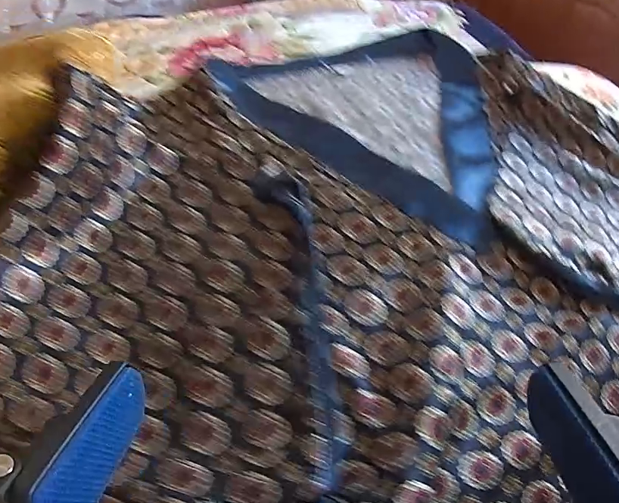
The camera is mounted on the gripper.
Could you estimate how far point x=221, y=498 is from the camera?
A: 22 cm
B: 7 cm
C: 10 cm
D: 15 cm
D
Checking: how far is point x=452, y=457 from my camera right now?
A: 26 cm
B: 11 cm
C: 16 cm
C
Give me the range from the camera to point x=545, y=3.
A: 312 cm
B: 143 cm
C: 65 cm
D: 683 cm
B
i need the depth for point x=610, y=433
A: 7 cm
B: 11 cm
A
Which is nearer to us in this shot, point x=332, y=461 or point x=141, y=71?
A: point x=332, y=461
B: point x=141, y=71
A
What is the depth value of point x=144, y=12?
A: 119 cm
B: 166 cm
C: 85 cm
B
